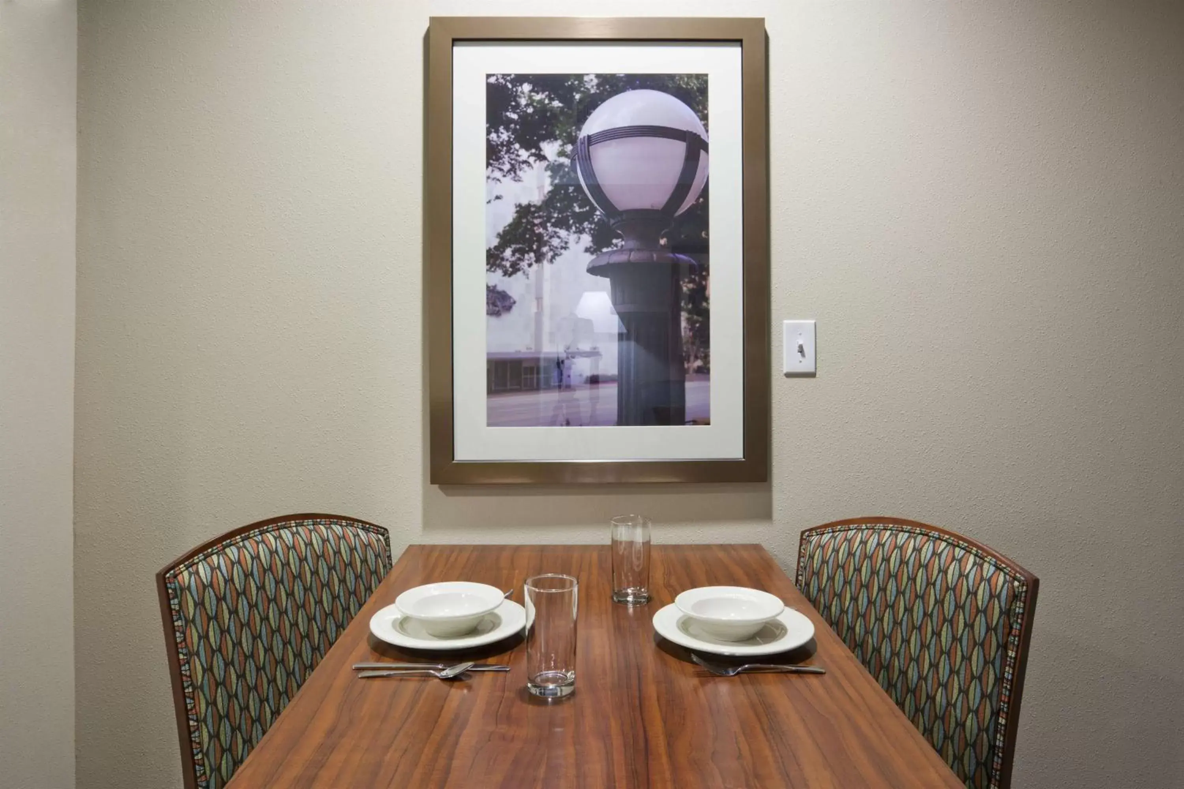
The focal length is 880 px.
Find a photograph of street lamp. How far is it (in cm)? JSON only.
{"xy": [597, 251], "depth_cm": 199.3}
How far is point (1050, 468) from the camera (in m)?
2.024
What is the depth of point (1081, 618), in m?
2.035
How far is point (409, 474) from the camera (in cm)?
202.2
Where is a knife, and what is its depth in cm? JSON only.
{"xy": [425, 666], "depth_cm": 129.5}
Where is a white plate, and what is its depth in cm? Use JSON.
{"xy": [422, 640], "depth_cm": 134.6}
